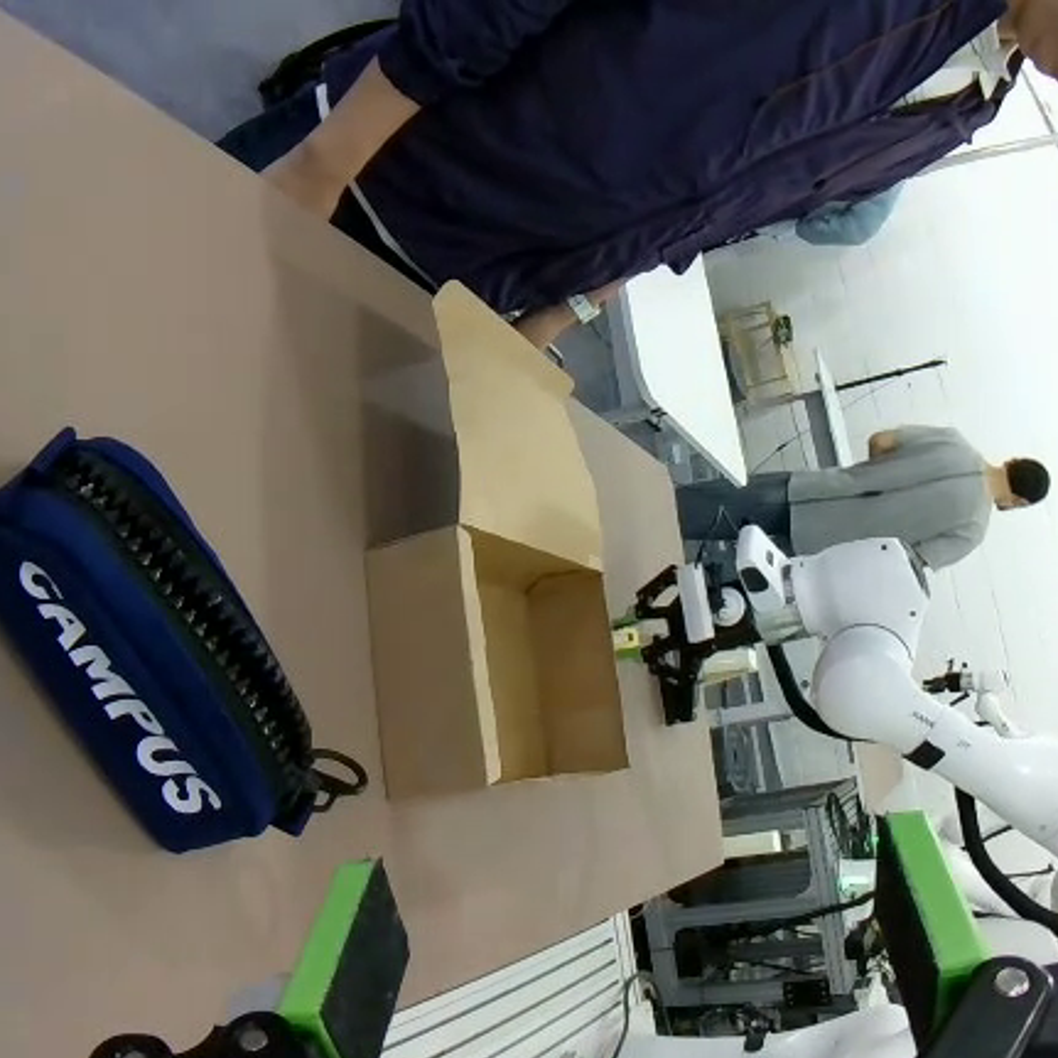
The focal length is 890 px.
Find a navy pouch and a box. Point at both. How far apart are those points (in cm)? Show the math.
Navy pouch: at (123, 614), depth ≈ 32.5 cm
Box: at (533, 676), depth ≈ 82.9 cm
Offset in the image plane ≈ 13.7 cm
Depth offset = 82.9 - 32.5 = 50.4 cm
Distance = √(offset in the image plane² + depth offset²) = √(13.7² + 50.4²) = 52.2 cm
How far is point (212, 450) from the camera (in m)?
0.501
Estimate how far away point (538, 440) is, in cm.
74.5
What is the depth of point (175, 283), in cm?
48.5
